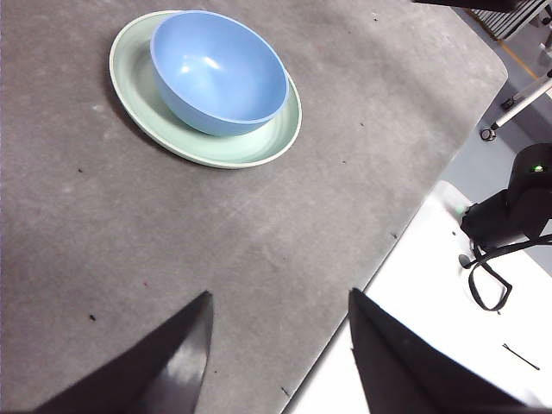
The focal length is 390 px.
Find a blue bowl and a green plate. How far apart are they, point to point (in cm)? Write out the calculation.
Blue bowl: at (221, 78), depth: about 44.3 cm
Green plate: at (254, 148), depth: about 41.7 cm
Offset in the image plane: about 9.2 cm
Depth offset = 44.3 - 41.7 = 2.6 cm
Straight-line distance = sqrt(offset in the image plane^2 + depth offset^2) = sqrt(9.2^2 + 2.6^2) = 9.6 cm
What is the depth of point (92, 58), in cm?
38.5
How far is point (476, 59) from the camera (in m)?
0.794
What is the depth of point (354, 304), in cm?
11.1
